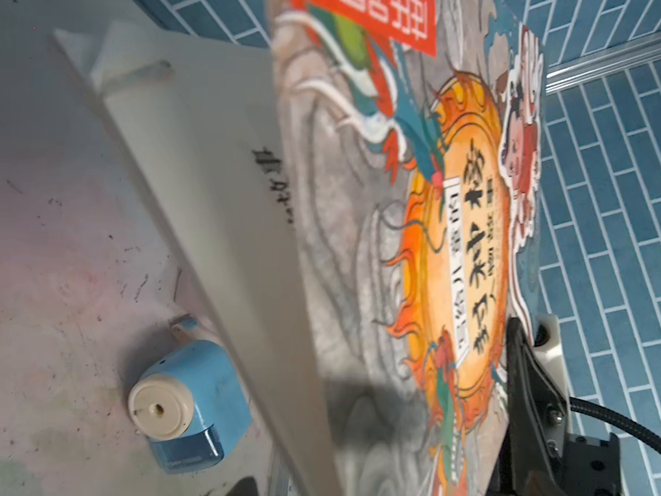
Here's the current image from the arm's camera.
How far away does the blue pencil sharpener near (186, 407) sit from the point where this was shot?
29.8 centimeters, roughly.
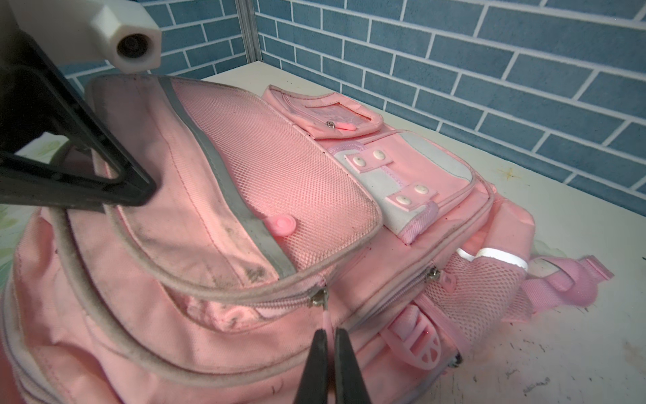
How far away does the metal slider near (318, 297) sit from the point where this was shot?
11.7 centimeters, roughly.
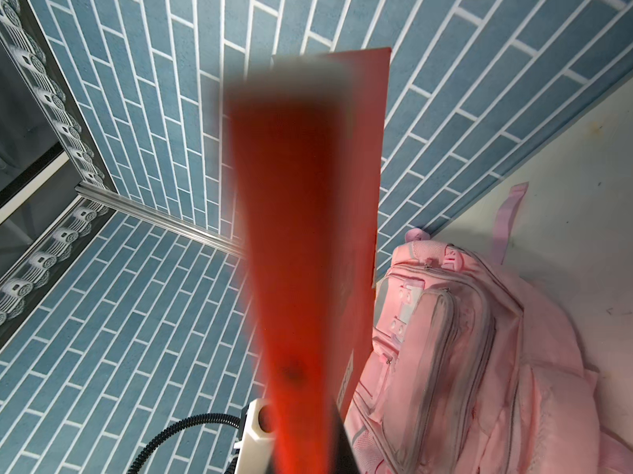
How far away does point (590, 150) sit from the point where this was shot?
34.0 centimeters, roughly.
